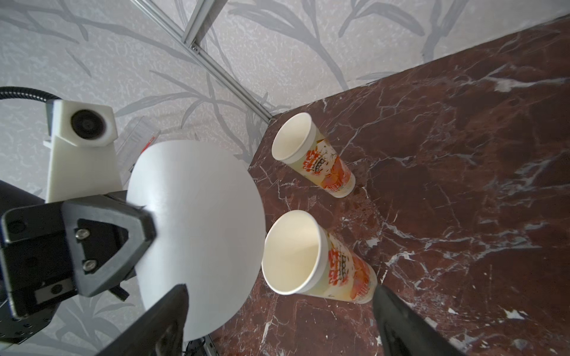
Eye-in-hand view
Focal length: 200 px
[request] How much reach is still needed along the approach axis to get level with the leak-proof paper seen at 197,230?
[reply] 3.4 centimetres or so.
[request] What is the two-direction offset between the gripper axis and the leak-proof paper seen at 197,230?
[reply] 5.0 centimetres left and 0.7 centimetres up should do it.
